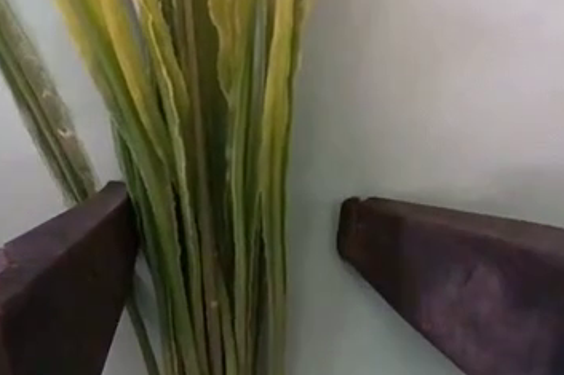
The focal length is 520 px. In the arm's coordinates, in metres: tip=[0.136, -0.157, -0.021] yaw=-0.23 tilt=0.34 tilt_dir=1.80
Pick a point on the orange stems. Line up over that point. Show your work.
Orange stems: at (194, 141)
Going straight down, the gripper lands at: (293, 203)
Error right in the picture ≈ -0.017 m
Error up in the picture ≈ 0.015 m
Picture right, in the arm's axes = (cos(yaw), sin(yaw)) = (cos(-0.23), sin(-0.23)) = (0.974, -0.228)
Picture up, in the arm's axes = (-sin(yaw), cos(yaw)) = (0.228, 0.974)
Move = error right × picture right + error up × picture up = -0.017 × (0.974, -0.228) + 0.015 × (0.228, 0.974) = (-0.013, 0.018) m
Goal = tip + move = (0.136, -0.157) + (-0.013, 0.018) = (0.123, -0.139) m
Distance to move = √((-0.013)² + 0.018²) = 0.022 m
Lined up to begin with (within 0.02 m)? 0.022 ≥ 0.02, so no
